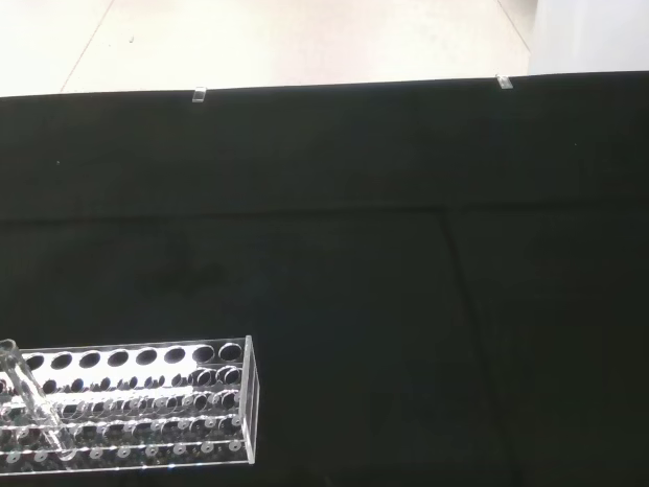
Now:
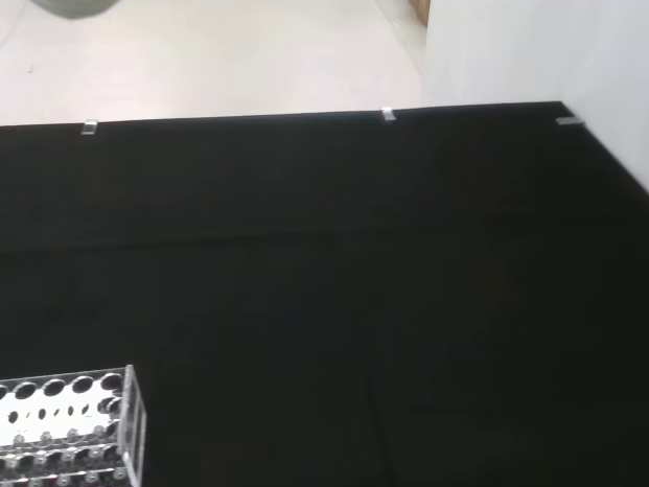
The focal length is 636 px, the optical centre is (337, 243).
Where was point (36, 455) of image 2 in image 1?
[155, 422]
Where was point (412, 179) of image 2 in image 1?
[532, 151]
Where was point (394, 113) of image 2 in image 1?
[510, 81]
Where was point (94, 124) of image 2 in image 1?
[203, 91]
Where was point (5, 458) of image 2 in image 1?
[126, 423]
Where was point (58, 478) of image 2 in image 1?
[174, 446]
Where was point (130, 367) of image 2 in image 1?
[249, 337]
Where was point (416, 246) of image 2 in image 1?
[538, 224]
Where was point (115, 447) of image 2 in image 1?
[231, 419]
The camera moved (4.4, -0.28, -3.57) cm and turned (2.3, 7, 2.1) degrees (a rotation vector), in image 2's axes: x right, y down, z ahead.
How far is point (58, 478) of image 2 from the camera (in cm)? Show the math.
Same point in image 1: (174, 446)
Lens distortion: small
Corrected for the turn = (174, 446) rotated by (-2.3, -7, -2.1) degrees = (94, 491)
Disparity in x = 94 - 58 = 36 px
Pixels from centre = 94 - 337 = -243 px
Depth = (focal length * move right - pixels from centre * move ahead) / disparity = (636 * 4.4 - (-243) * (-3.57)) / 36 = (2798.4 - 867.51) / 36 = 1930.89 / 36 = 53.6 cm
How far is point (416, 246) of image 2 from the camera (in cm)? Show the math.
Same point in image 1: (538, 224)
Lens distortion: small
Corrected for the turn = (538, 224) rotated by (-2.3, -7, -2.1) degrees = (455, 244)
Disparity in x = 455 - 416 = 39 px
Pixels from centre = 455 - 337 = 118 px
Depth = (focal length * move right - pixels from centre * move ahead) / disparity = (636 * 4.4 - 118 * (-3.57)) / 39 = (2798.4 - (-421.26)) / 39 = 3219.66 / 39 = 82.6 cm
